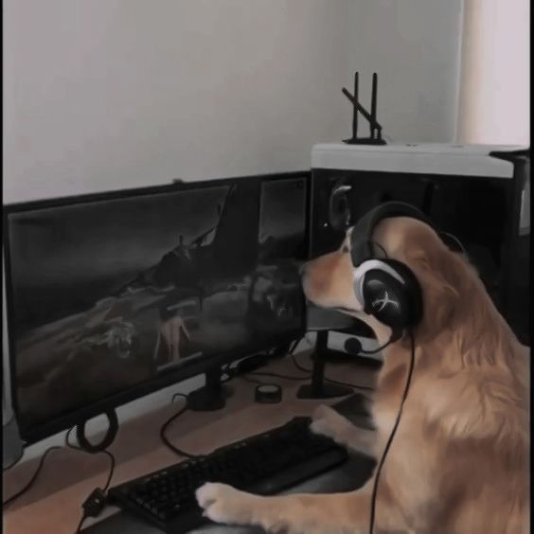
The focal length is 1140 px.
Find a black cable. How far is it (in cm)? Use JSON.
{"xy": [392, 435], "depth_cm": 178.9}
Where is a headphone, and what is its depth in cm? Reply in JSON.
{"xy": [388, 273], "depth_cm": 168.8}
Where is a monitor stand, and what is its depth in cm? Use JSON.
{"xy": [319, 374], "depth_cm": 227.3}
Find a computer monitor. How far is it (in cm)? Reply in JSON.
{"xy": [146, 289], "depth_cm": 191.0}
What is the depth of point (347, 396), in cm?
226.2
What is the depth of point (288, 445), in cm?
196.4
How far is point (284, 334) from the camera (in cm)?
224.1
